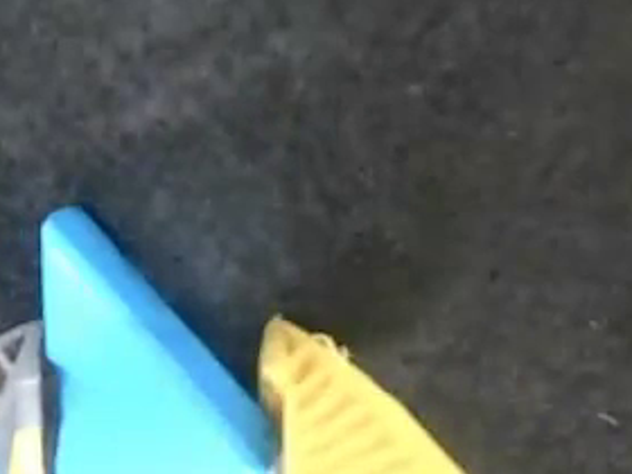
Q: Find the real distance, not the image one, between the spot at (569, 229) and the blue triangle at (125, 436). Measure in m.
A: 0.050 m
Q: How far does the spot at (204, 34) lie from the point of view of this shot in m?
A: 0.096 m
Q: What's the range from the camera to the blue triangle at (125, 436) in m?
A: 0.106 m
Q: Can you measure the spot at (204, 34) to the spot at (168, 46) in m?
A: 0.004 m
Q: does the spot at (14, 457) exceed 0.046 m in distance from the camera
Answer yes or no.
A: yes
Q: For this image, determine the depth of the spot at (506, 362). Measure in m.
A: 0.117 m
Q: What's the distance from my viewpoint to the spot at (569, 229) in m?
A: 0.111 m
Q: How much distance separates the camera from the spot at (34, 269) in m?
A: 0.105 m
